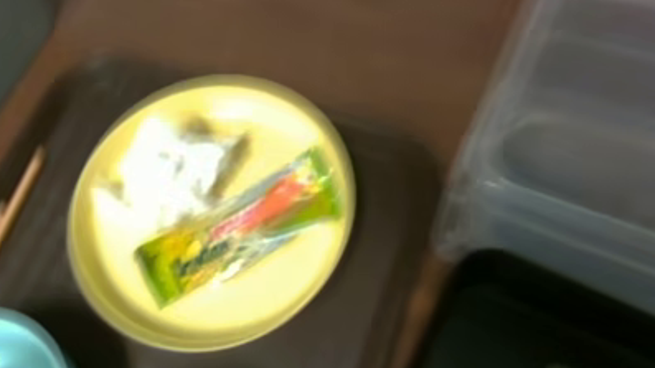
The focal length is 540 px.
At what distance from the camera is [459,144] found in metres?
0.37

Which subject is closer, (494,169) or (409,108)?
(494,169)

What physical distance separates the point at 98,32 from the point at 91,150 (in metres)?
0.12

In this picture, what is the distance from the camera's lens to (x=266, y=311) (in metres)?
0.32

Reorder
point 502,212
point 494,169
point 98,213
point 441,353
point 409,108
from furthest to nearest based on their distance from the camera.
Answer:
point 409,108
point 98,213
point 441,353
point 502,212
point 494,169

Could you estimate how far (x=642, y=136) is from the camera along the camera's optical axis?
13.99 inches

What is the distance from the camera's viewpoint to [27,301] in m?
0.33

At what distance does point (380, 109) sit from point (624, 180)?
6.19 inches

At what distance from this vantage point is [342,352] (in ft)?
1.04

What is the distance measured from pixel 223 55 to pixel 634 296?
0.31 metres

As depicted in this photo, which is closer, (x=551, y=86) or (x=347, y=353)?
(x=347, y=353)

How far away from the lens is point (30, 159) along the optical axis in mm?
379

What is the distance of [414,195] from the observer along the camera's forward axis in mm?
358

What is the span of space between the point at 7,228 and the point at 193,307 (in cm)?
15.3

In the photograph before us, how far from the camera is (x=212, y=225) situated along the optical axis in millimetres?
334

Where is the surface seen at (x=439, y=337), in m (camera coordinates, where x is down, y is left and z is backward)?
(0.090, -0.065, -0.319)

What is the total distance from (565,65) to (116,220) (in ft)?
0.97

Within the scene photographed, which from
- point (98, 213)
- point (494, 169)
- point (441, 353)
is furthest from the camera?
point (98, 213)

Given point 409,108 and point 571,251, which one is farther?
point 409,108

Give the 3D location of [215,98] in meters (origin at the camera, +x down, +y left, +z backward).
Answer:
(-0.060, 0.080, -0.377)

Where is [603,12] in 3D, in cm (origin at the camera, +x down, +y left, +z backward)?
(-8.7, -14.0, -29.9)

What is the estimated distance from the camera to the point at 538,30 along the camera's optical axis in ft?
0.95

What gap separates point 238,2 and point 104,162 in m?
0.17
